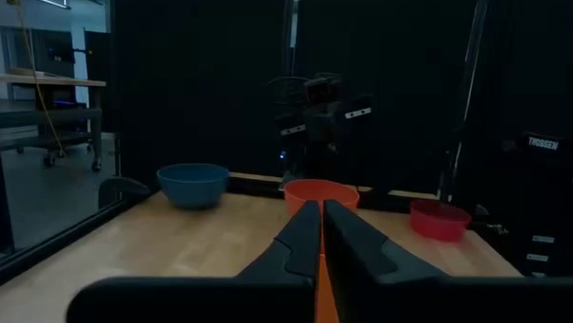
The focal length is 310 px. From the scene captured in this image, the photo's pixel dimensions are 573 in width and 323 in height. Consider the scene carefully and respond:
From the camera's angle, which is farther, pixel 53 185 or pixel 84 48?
pixel 84 48

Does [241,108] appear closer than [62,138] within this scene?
Yes

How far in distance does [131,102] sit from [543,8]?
5.179 ft

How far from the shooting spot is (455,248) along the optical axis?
0.56m

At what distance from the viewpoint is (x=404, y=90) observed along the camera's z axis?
1365mm

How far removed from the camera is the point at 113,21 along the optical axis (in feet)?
4.72

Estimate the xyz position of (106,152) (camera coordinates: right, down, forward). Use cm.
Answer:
(-232.2, -10.9, 396.4)

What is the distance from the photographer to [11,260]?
396 millimetres

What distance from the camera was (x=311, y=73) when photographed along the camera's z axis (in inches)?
54.96

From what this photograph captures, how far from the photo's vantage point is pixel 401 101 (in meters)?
1.38

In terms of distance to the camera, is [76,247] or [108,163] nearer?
[76,247]

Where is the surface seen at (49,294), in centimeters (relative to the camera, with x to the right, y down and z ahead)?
(-28.2, 15.8, 36.6)

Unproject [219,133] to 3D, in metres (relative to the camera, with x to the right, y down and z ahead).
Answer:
(-0.320, -0.136, 1.480)

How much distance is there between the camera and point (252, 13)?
1359 millimetres

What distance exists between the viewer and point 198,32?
140.0 cm

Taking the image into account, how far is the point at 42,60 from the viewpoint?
3619 millimetres

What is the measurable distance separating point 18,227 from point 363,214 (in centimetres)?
256.7

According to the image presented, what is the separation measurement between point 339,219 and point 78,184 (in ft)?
12.03

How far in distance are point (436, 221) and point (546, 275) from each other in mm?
369

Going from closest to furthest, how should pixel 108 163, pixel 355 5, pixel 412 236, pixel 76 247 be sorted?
pixel 76 247 → pixel 412 236 → pixel 355 5 → pixel 108 163

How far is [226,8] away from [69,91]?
297.1 centimetres

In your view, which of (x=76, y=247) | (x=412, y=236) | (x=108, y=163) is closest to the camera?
(x=76, y=247)

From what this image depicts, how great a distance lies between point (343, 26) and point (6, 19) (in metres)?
4.21
